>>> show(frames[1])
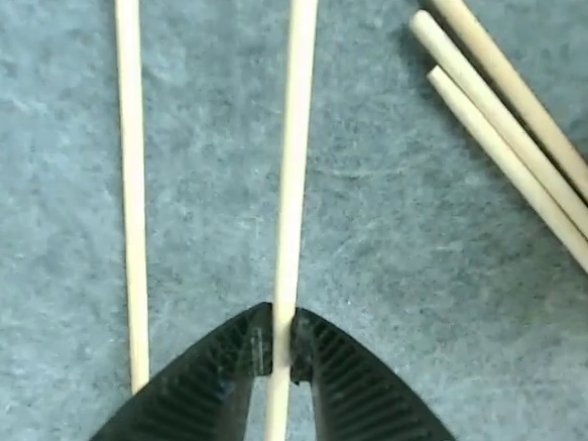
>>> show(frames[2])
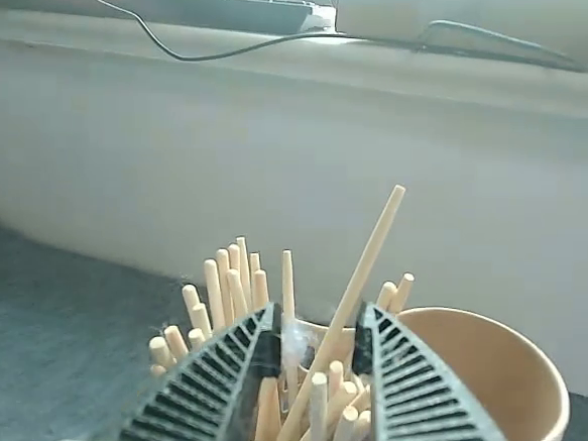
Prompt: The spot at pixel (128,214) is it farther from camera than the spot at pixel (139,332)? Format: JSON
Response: {"value": true}

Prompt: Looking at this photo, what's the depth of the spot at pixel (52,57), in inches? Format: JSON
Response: {"value_in": 19}

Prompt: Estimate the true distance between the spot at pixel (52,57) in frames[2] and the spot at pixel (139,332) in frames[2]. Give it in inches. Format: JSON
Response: {"value_in": 11}

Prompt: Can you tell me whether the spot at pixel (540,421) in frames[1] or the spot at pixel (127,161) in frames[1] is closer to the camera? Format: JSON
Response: {"value": "spot at pixel (127,161) in frames[1]"}

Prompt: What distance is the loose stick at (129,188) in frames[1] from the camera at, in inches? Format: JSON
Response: {"value_in": 5}

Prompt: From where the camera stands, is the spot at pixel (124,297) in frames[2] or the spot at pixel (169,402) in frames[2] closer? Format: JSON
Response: {"value": "spot at pixel (169,402) in frames[2]"}

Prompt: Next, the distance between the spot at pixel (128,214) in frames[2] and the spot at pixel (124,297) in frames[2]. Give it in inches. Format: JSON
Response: {"value_in": 4}

